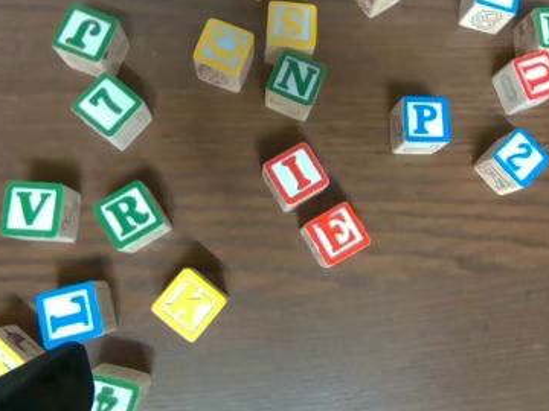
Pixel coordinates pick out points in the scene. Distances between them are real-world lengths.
(1) need distance point column 256, row 154 to point column 523, row 320
Solution: Estimated: 20.9 cm.
(2) is point column 122, row 230 closer than 10 cm to the camera
(Y/N)
Solution: N
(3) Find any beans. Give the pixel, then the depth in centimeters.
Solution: No beans in view, so I can't say.
